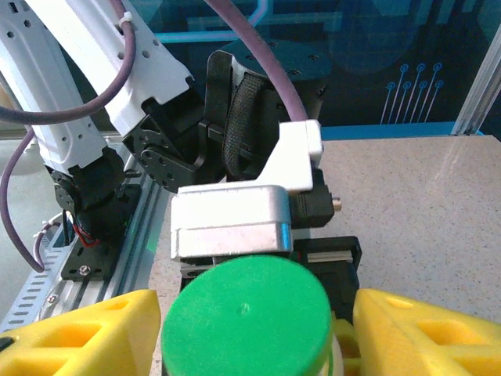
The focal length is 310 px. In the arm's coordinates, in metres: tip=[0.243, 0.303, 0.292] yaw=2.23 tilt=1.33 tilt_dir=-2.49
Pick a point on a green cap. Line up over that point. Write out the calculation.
Green cap: pixel (253, 316)
Going straight down, the gripper lands at: (256, 305)
Error right in the picture ≈ -0.001 m
Error up in the picture ≈ -0.013 m
Picture right, in the arm's axes = (cos(yaw), sin(yaw)) = (cos(2.23), sin(2.23)) = (-0.612, 0.790)
Picture up, in the arm's axes = (-sin(yaw), cos(yaw)) = (-0.790, -0.612)
Move = error right · picture right + error up · picture up = -0.001 · (-0.612, 0.790) + (-0.013) · (-0.790, -0.612) = (0.011, 0.007) m
Target = tip + move = (0.243, 0.303) + (0.011, 0.007) = (0.254, 0.310) m
Length of the move = √(0.011² + 0.007²) = 0.013 m
Lined up before moving (within 0.02 m)? 0.013 < 0.02, so yes
